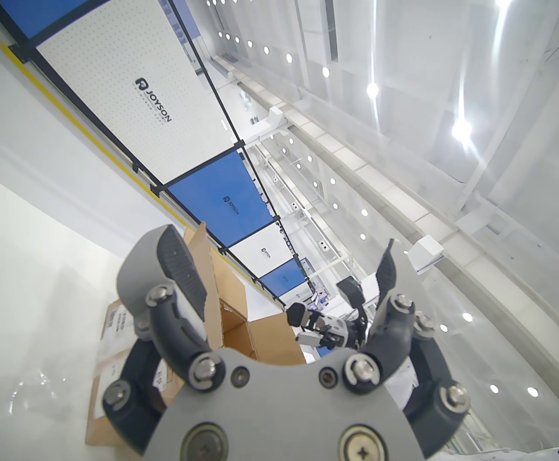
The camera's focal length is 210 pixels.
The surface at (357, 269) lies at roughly 9.53m from the camera.
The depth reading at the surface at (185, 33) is 1.58m.
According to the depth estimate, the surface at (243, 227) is 3.36m from the camera.
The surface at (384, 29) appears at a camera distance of 5.98m.
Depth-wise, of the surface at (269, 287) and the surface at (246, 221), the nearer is the surface at (246, 221).
